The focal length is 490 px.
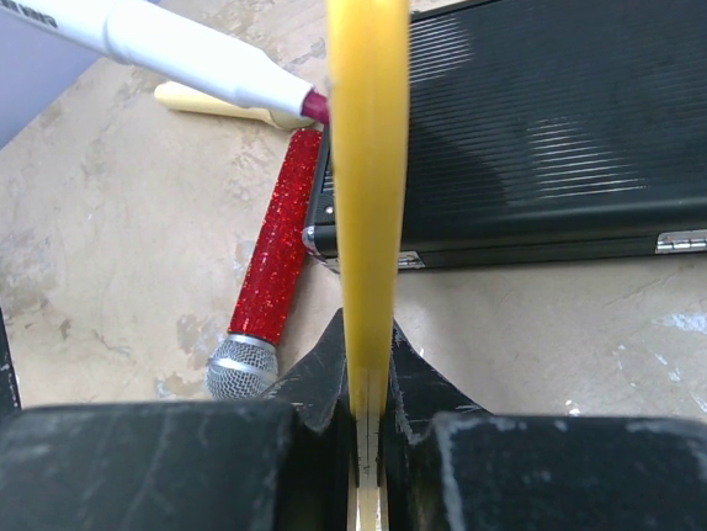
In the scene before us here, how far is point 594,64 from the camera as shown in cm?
28.8

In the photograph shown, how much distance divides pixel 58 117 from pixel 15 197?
0.13 meters

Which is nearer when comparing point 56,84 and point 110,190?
point 110,190

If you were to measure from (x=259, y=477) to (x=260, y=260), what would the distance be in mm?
343

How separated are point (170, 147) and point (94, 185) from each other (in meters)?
0.12

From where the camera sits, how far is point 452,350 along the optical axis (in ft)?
1.04

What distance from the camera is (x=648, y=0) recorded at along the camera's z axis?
291 mm

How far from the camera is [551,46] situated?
0.31 meters

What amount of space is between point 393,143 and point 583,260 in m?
0.28

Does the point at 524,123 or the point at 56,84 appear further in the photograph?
the point at 56,84

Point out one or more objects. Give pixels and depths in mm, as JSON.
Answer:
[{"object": "black case", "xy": [561, 120], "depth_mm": 282}]

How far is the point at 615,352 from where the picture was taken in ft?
0.90

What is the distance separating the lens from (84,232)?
0.55 m

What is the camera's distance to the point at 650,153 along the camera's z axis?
0.25 meters

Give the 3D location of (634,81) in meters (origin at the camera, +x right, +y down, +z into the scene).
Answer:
(0.164, -0.107, 0.272)

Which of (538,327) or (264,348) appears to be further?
(264,348)

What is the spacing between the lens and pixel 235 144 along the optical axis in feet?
1.65

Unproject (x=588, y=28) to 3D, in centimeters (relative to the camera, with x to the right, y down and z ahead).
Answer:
(15.1, -15.2, 30.1)
